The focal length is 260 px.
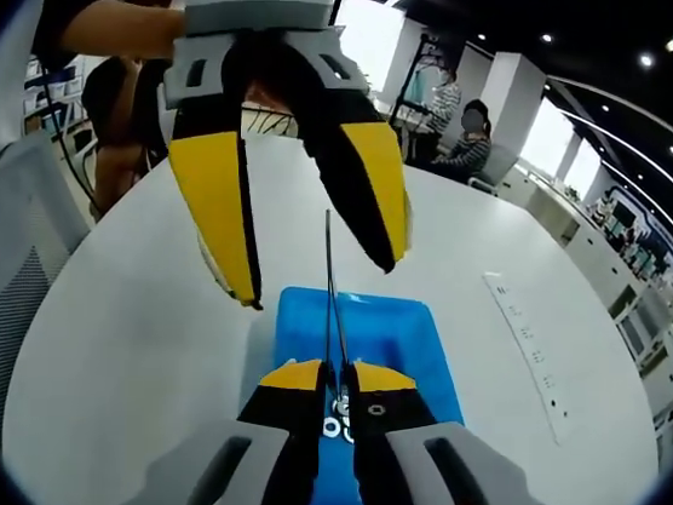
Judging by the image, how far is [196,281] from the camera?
22.2 centimetres

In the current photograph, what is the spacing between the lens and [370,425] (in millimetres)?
62

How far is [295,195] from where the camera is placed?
1.291 ft

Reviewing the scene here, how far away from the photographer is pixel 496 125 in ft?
9.76

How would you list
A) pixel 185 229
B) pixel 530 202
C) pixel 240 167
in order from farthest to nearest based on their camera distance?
1. pixel 530 202
2. pixel 185 229
3. pixel 240 167

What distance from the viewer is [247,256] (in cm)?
6.5

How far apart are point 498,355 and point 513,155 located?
7.248ft

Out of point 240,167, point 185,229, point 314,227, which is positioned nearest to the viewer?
point 240,167

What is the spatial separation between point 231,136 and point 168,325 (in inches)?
7.31

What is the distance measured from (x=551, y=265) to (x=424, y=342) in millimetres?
579

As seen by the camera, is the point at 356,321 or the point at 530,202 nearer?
the point at 356,321

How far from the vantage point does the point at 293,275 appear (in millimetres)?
264

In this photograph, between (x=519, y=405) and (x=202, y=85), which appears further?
(x=519, y=405)

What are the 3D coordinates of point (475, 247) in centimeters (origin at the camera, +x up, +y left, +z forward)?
(0.8, -25.6, 42.5)

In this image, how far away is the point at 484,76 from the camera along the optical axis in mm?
3100

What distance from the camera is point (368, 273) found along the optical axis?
299 mm

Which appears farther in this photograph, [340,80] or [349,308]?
[349,308]

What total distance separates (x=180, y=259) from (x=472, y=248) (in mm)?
451

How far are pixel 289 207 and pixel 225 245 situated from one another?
309mm

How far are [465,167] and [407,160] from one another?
0.57 m

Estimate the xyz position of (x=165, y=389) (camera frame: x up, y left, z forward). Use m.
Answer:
(-0.102, 0.126, 0.138)

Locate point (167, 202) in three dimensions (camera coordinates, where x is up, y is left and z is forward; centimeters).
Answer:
(6.8, 23.7, 29.8)

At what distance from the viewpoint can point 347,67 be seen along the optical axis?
0.09 meters
